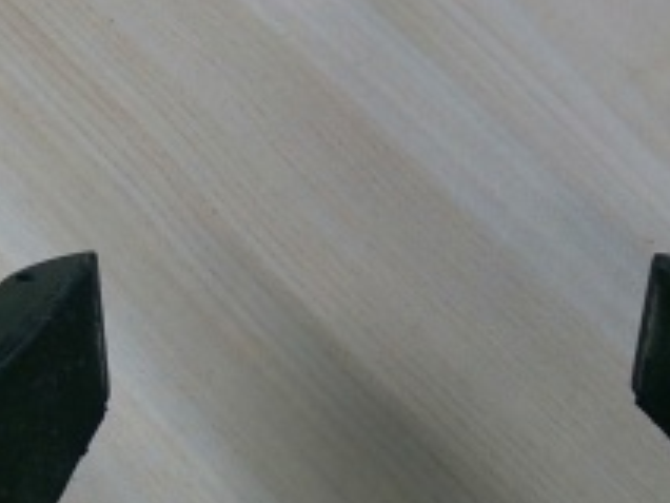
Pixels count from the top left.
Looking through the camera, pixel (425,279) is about 14.9 centimeters away.
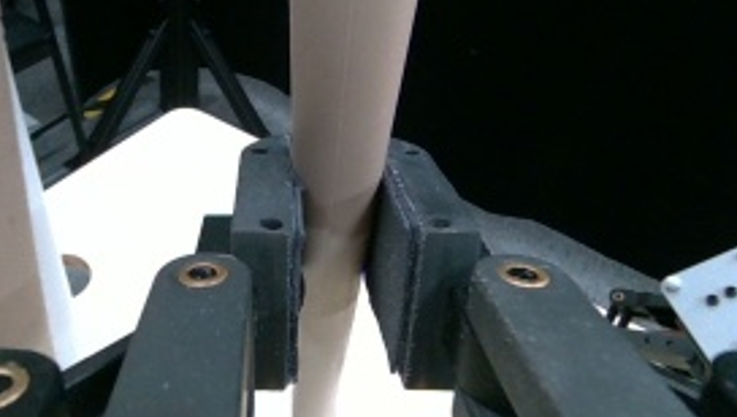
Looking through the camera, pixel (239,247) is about 7.9 centimeters away.
